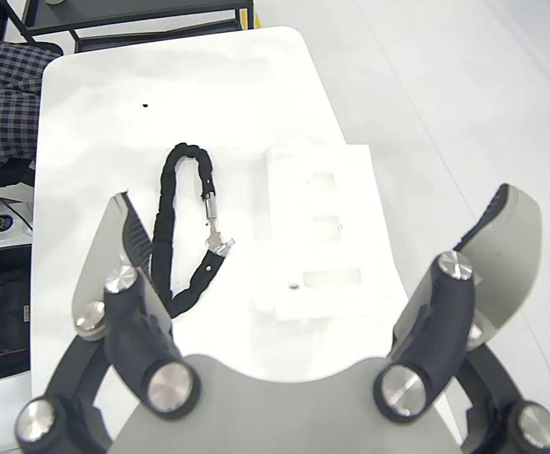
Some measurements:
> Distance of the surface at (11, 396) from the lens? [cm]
around 72.1 cm
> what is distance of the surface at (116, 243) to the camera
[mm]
around 102 mm
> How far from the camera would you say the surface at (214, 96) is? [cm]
around 64.2 cm
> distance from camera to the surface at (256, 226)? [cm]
around 57.2 cm
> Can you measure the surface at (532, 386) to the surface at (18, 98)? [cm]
around 175.0 cm
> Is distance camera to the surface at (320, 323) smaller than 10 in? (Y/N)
N
